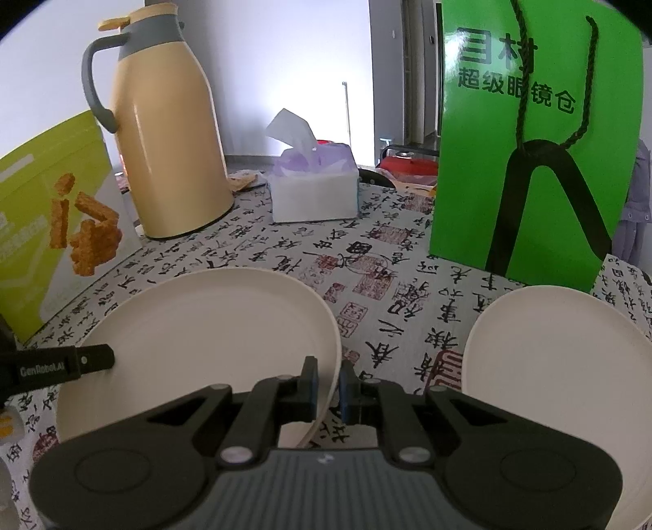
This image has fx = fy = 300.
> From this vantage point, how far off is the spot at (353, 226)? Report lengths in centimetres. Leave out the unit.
35.4
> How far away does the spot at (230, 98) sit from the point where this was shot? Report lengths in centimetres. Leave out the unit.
286.5
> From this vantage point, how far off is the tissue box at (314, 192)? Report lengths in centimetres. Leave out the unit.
34.1
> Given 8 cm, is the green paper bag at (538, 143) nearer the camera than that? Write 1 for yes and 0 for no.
0
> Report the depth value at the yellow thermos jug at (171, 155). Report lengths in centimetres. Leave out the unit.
31.0
